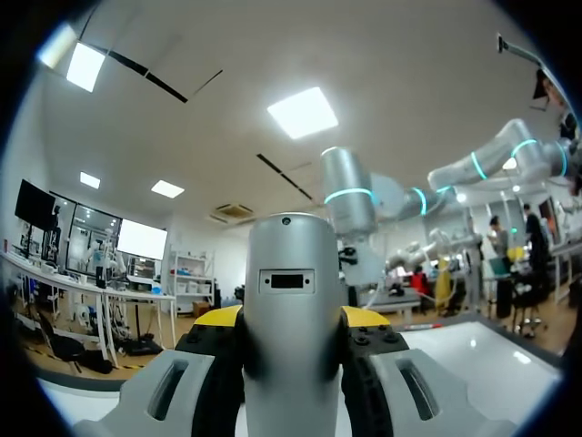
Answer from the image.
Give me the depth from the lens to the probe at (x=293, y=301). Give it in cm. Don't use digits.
eight centimetres

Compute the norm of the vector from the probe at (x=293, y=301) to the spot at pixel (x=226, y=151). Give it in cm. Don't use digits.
two hundred seventy-six centimetres

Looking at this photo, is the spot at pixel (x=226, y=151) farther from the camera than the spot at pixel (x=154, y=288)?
yep

